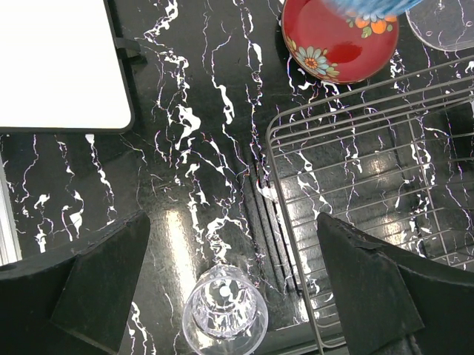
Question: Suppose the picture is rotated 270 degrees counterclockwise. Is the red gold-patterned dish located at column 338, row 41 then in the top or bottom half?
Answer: bottom

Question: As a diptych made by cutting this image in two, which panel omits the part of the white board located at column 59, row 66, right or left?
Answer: right

